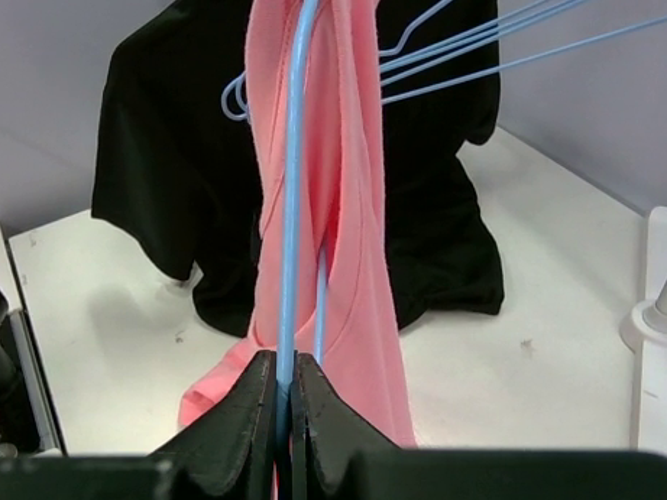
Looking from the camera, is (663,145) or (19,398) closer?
(19,398)

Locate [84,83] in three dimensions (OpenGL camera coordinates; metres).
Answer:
(-0.311, 0.209, -0.698)

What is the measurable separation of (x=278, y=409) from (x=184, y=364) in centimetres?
48.2

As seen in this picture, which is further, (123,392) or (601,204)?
(601,204)

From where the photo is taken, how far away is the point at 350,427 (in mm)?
91

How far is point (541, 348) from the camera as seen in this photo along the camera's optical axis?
0.583 meters

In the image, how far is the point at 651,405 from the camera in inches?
20.17

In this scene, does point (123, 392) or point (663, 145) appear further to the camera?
point (663, 145)

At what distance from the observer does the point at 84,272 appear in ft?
2.197

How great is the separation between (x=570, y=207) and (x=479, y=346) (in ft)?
0.872

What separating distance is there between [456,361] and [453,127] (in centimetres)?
27.4

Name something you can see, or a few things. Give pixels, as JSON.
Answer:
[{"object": "t-shirt", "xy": [349, 171]}]

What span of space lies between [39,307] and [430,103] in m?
0.499

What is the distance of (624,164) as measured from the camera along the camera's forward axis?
2.501 ft

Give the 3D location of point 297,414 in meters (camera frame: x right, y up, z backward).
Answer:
(-0.007, -0.030, -0.102)

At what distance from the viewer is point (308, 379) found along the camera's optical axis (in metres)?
0.115

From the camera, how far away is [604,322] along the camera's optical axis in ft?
1.989

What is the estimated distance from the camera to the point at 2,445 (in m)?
0.488
